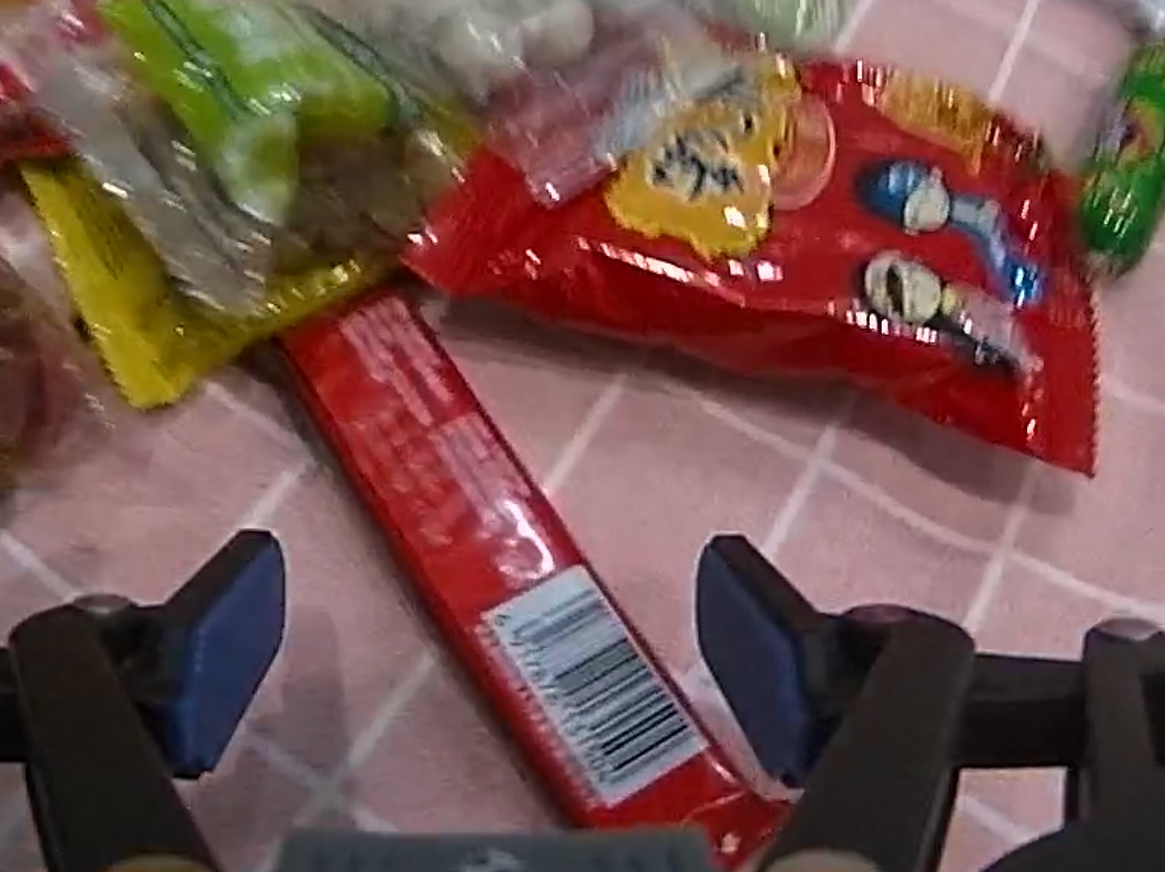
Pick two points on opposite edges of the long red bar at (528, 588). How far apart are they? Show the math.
Real size ≈ 2.5 cm
Opposite edges: (446, 648), (580, 551)
Size in the image = √((580 - 446)² + (648 - 551)²) = 165 px
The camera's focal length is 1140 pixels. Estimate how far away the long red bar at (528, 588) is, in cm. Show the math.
Depth = focal length · real size / size in the image = 1140 · 2.5 / 165 = 17.3 cm
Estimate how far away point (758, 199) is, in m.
0.197
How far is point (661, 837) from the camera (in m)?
0.060
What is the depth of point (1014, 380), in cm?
17.8
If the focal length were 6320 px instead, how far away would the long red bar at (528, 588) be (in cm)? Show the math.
Depth = focal length · real size / size in the image = 6320 · 2.5 / 165 = 95.8 cm
